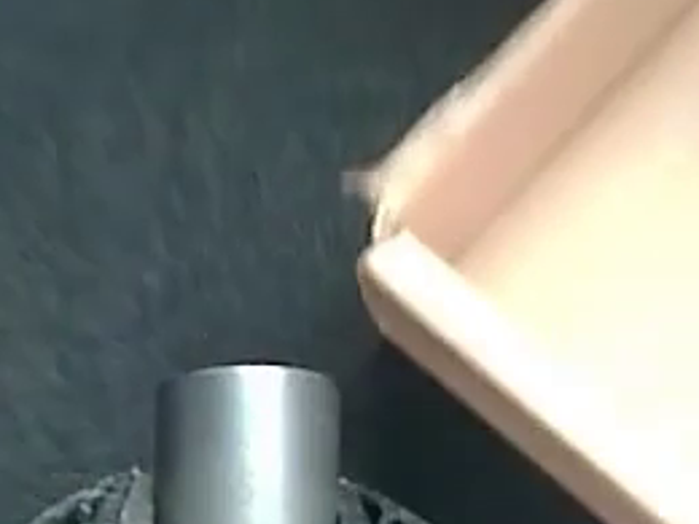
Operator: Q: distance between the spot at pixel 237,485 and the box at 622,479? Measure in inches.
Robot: 1.5 inches
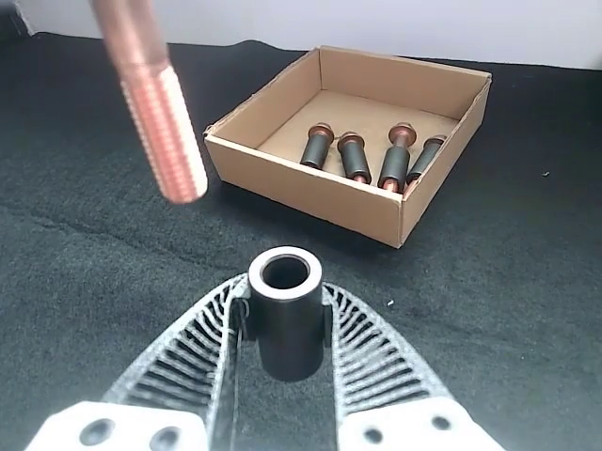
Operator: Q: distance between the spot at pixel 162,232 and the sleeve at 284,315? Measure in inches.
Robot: 8.7 inches
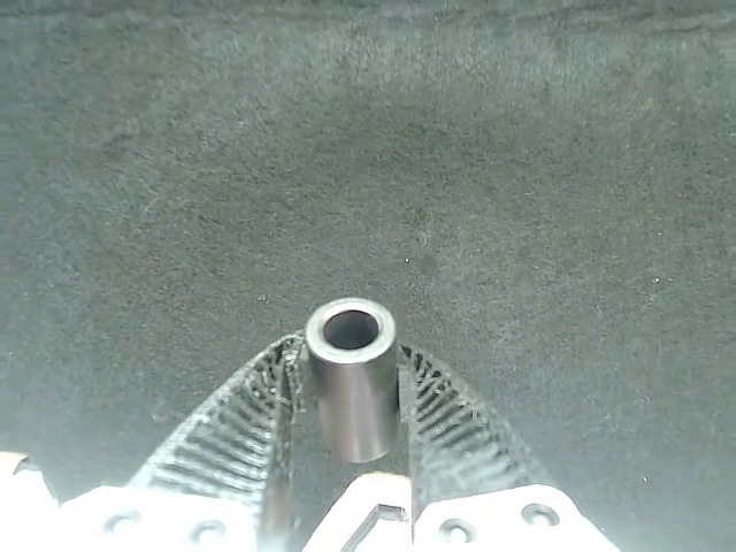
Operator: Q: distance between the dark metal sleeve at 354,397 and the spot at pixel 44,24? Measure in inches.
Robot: 9.5 inches
